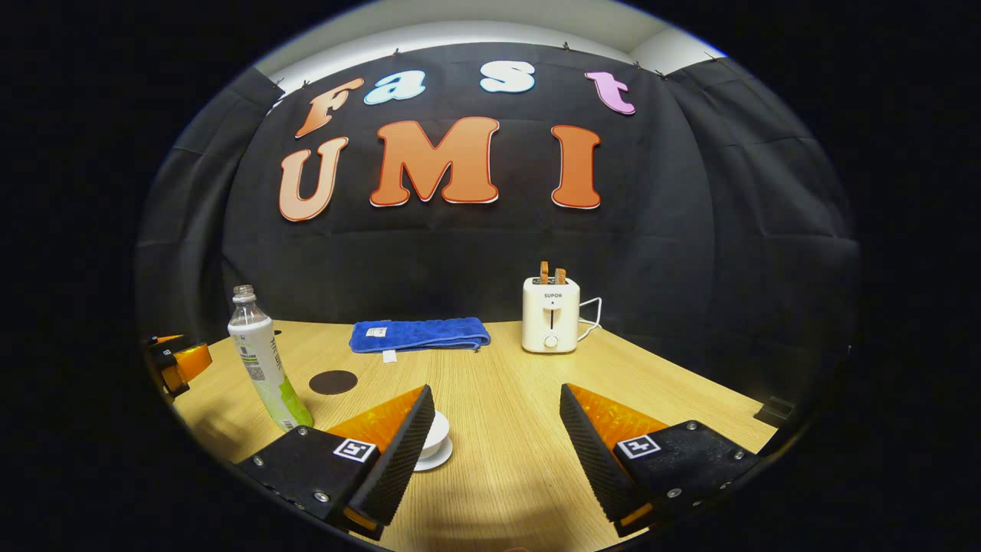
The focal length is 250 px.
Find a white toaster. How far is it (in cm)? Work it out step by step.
Position in the image: (550, 323)
Endpoints: (523, 314), (579, 315)
Span in the image = sqrt((579 - 523)**2 + (315 - 314)**2) = 56 px
True span ~ 12.7 cm
Distance = focal length * true span / span in the image = 250 * 12.7 / 56 = 56.7 cm
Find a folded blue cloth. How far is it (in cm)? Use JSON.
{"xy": [418, 335], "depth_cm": 58.1}
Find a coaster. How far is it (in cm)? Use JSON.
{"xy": [333, 381], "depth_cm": 34.6}
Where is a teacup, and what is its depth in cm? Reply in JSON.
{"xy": [435, 438], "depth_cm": 18.9}
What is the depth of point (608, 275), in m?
0.78
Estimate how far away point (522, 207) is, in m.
0.70
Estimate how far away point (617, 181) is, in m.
0.70
